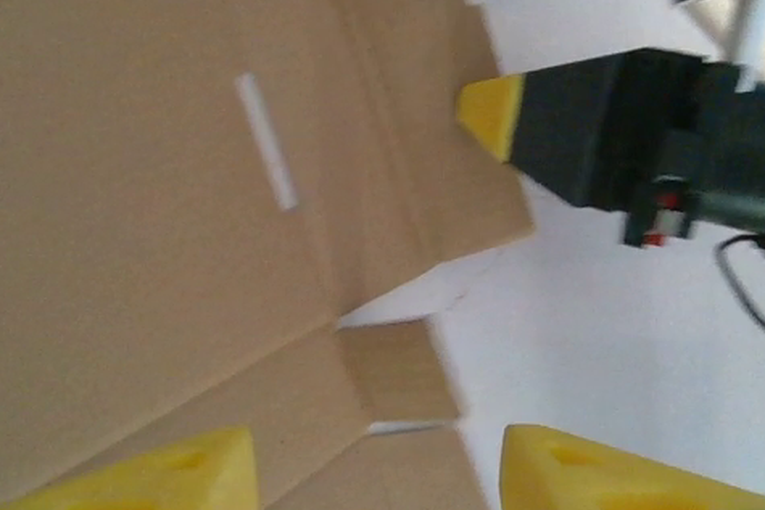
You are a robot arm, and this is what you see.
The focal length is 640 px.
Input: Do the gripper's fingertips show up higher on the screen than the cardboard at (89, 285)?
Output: No
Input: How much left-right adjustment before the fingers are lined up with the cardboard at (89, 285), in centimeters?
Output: Left by 9.4 cm
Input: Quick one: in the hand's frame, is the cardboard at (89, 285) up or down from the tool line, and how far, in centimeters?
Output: Down by 3.7 cm
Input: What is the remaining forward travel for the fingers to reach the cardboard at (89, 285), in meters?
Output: 0.108 m
